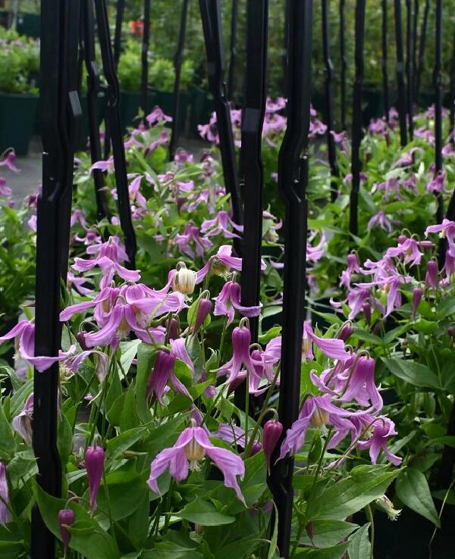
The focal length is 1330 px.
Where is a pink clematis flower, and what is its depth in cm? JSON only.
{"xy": [193, 456], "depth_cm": 82.0}
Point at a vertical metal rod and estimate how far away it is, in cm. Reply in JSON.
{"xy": [293, 246], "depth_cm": 84.9}
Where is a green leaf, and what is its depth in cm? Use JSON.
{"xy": [352, 492], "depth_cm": 92.9}
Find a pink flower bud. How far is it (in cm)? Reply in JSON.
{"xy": [94, 471], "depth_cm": 83.2}
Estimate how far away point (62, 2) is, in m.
0.799
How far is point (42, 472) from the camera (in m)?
0.856
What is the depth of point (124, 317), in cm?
86.2
